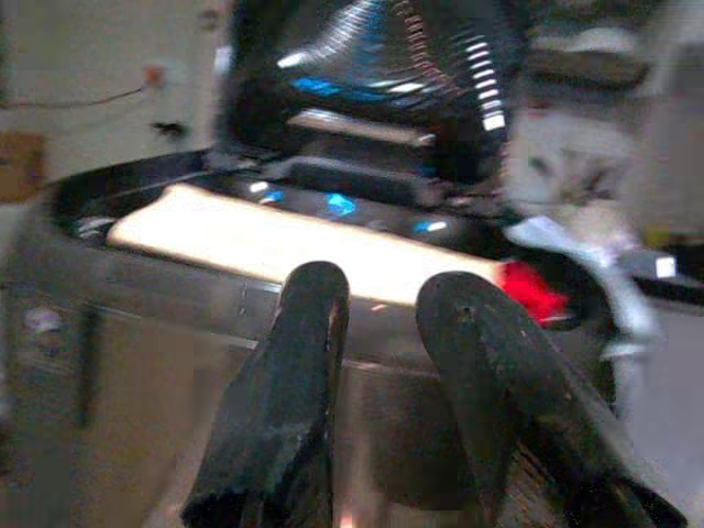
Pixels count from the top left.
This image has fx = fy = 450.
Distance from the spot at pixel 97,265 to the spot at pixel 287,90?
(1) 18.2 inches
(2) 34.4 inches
1
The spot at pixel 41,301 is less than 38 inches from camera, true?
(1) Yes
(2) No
1
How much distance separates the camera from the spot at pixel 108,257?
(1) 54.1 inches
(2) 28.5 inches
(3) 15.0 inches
3
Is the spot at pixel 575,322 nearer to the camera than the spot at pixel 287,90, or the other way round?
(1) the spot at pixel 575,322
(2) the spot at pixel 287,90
1
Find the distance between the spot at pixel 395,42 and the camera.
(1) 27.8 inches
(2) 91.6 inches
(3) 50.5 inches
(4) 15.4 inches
1
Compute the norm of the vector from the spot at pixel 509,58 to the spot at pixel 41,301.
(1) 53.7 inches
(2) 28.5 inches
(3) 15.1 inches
2
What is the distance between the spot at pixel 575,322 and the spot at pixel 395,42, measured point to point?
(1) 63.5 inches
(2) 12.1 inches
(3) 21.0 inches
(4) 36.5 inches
3
